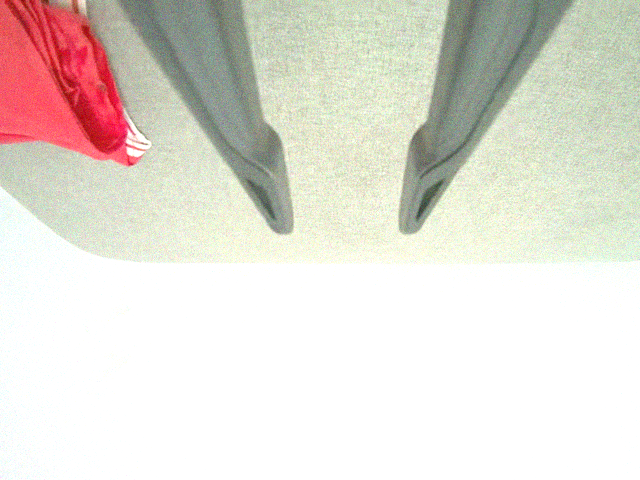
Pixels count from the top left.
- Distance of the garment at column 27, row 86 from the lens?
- 21.0 centimetres
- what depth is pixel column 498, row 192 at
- 33.9 centimetres
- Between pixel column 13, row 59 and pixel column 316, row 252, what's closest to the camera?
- pixel column 13, row 59
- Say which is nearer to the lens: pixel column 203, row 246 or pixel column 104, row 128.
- pixel column 104, row 128
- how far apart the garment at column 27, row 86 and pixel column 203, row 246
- 27.1 centimetres
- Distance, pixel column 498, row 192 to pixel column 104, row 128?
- 36.4 centimetres
